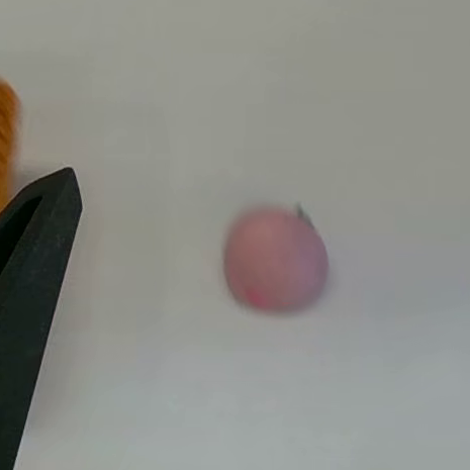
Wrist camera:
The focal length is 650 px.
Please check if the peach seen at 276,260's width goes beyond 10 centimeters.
No
